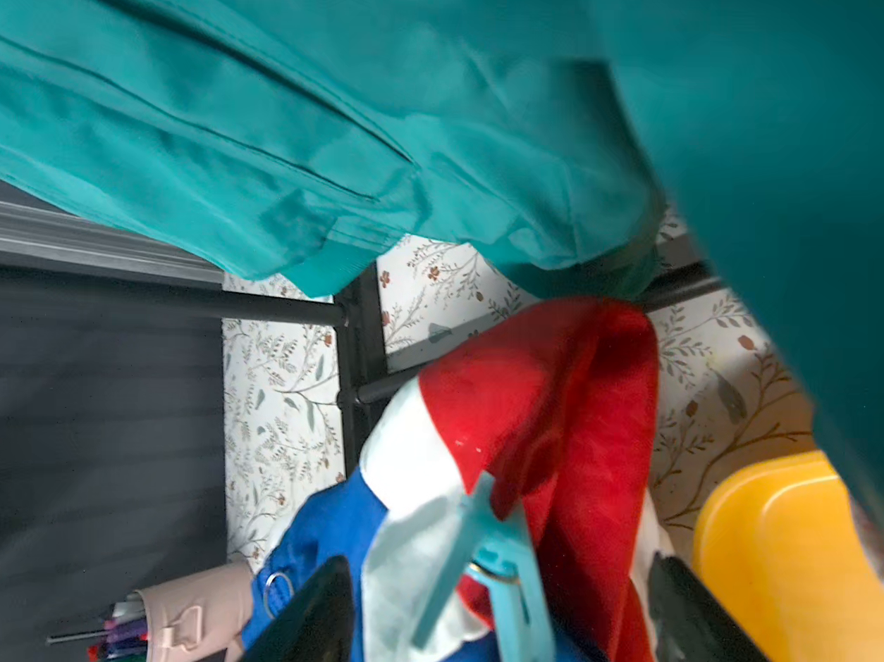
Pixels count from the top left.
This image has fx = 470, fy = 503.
(1) How deep is the light-blue clothespin near [516, 600] relative to the fingertips, in the gripper's pointing direction (centimetres)?
Solution: 1.6 centimetres.
(2) From the hand camera, give the light-blue clothespin near [516, 600]'s vertical offset from the gripper centerline. In centimetres, please.
Solution: Down: 3.0 centimetres.
